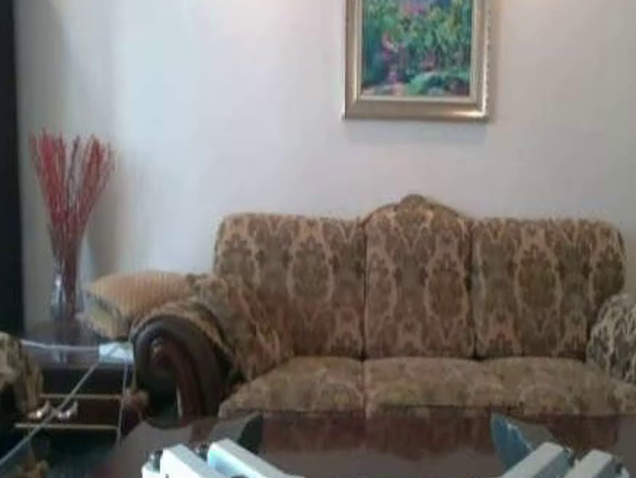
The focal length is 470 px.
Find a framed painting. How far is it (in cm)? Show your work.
Position in the image: (418, 12)
Opposite edges: (347, 36), (489, 39)
Size in the image = √((489 - 347)² + (39 - 36)²) = 142 px
True size ≈ 79.5 cm
Distance from the camera = focal length × true size / size in the image = 470 × 79.5 / 142 = 263.1 cm
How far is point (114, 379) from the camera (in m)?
1.851
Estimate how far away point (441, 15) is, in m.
2.620
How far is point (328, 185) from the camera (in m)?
2.680
